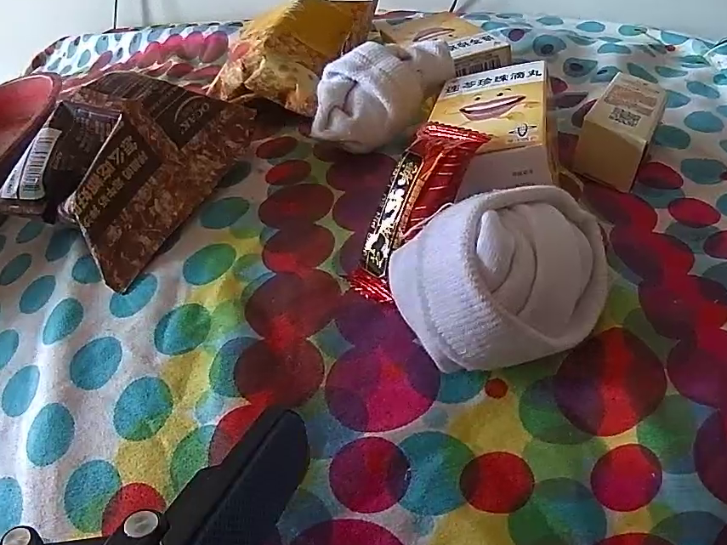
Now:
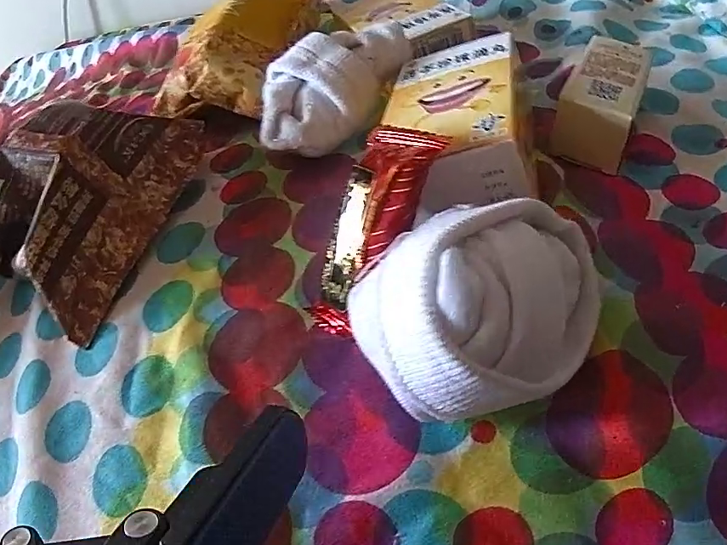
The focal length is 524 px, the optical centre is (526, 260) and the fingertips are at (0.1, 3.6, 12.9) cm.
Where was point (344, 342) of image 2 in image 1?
[376, 305]
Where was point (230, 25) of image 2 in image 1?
[288, 28]
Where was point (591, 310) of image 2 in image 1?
[600, 291]
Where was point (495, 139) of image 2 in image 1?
[527, 143]
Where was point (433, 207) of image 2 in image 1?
[471, 191]
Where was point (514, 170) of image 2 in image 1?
[542, 172]
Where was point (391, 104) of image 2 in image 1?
[434, 111]
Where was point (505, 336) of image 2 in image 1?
[528, 291]
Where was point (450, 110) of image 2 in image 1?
[488, 119]
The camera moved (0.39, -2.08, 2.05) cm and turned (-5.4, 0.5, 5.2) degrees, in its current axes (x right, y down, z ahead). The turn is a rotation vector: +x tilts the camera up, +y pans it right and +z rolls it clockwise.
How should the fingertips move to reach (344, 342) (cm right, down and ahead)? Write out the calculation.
In image 1: (376, 305)
Lens distortion: small
Without the rotation = (376, 305) rotated by (5.4, -0.5, -5.2) degrees = (374, 269)
Shift in y = 269 - 342 = -73 px
Pixels from centre = 269 - 260 = 9 px
Depth = (focal length × move down - pixels from centre × move ahead) / shift = (524 × (-2.08) - 9 × 2.05) / (-73) = (-1089.92 - 18.45) / (-73) = -1108.37 / (-73) = 15.2 cm
Right of the camera ≈ -5.5 cm
Down from the camera ≈ 2.5 cm
Offset = (right, down, depth) - fingertips = (-5.5, 2.5, 15.2) - (0.1, 3.6, 12.9) = (-5.6, -1.1, 2.3) cm
Between the fingers? no
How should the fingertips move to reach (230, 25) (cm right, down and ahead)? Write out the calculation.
In image 1: (288, 28)
Lens distortion: too large to triangulate
Depth by eye ≈ 22.4 cm
Right of the camera ≈ -15.6 cm
Down from the camera ≈ -12.4 cm
Offset = (right, down, depth) - fingertips = (-15.6, -12.4, 22.4) - (0.1, 3.6, 12.9) = (-15.7, -16.0, 9.5) cm
Between the fingers? no
